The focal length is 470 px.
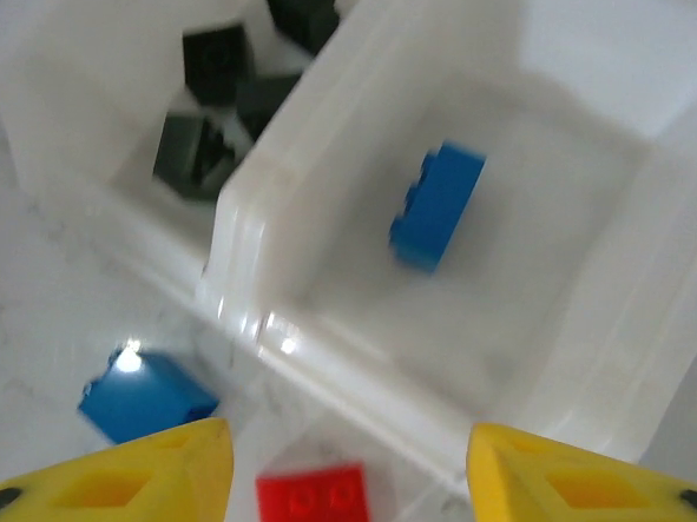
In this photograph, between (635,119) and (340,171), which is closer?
(340,171)

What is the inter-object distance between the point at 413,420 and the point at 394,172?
0.119 metres

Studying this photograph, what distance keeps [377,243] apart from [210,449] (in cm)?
15.1

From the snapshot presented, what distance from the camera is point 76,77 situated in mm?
198

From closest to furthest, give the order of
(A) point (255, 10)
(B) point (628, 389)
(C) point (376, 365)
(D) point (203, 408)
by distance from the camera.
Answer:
(B) point (628, 389) → (C) point (376, 365) → (D) point (203, 408) → (A) point (255, 10)

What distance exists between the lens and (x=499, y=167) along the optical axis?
224 mm

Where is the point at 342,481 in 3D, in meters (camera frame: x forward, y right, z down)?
(0.178, -0.002, 0.085)

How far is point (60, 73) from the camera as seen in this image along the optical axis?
0.191m

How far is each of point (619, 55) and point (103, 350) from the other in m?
0.256

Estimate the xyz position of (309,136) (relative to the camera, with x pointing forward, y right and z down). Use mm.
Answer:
(151, -13, -40)

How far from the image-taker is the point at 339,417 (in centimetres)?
20.5

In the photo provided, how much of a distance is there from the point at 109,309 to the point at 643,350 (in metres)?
0.222

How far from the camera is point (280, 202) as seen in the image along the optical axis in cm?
14.7

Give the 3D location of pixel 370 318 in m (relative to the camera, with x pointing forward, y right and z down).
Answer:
(0.212, 0.010, 0.026)

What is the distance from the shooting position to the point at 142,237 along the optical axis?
0.619 ft

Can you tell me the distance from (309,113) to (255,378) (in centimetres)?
12.2

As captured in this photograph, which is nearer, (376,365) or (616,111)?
(376,365)

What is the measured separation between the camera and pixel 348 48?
15.8cm

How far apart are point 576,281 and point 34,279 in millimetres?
263

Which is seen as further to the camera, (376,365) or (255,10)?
(255,10)

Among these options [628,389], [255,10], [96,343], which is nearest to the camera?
[628,389]

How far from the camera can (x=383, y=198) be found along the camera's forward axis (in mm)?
225

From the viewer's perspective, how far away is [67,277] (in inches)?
9.16
